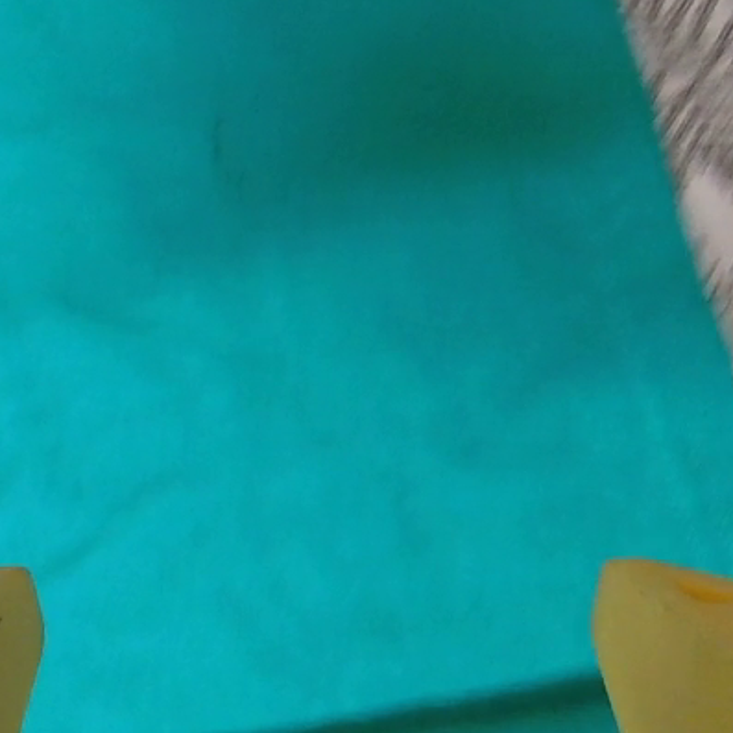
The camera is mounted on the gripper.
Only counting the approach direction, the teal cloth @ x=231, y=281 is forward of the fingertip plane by 9 centimeters.
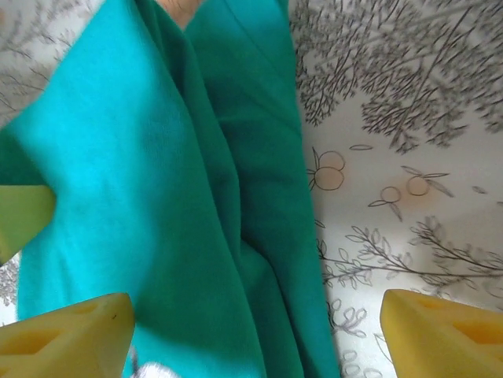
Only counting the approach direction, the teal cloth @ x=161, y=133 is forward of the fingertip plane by 3 centimeters.
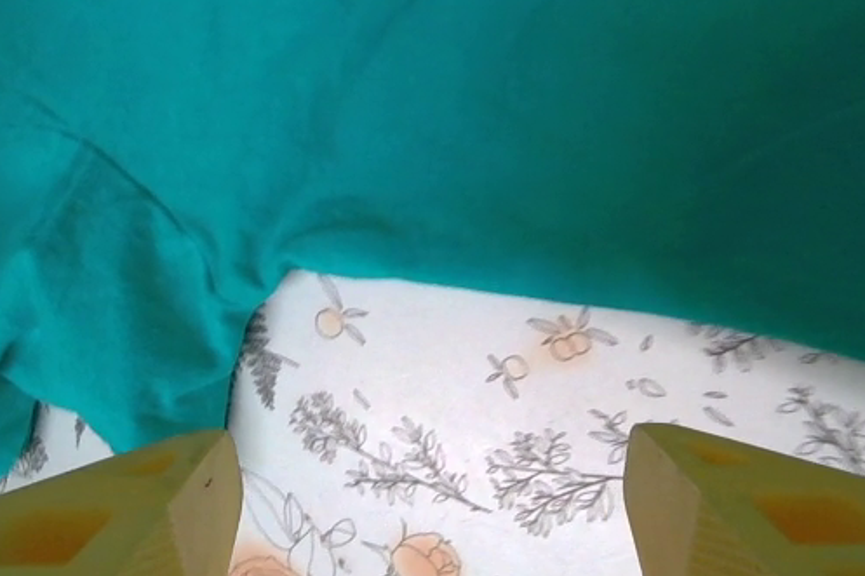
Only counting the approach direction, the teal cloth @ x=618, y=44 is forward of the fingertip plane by 7 centimeters.
